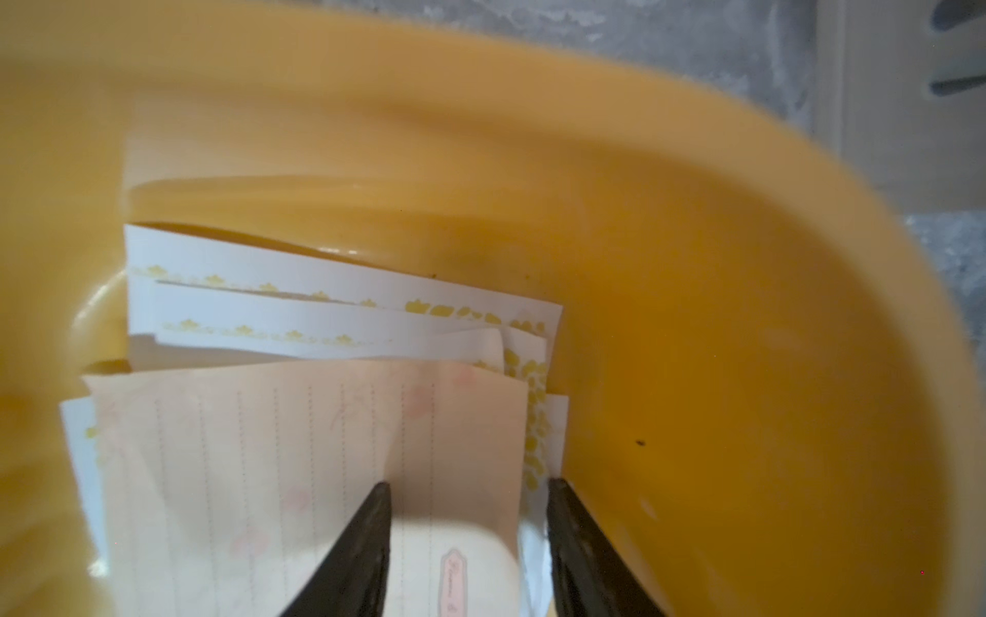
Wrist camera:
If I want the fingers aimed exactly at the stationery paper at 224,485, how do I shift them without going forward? Left 6.1cm / up 1.4cm.
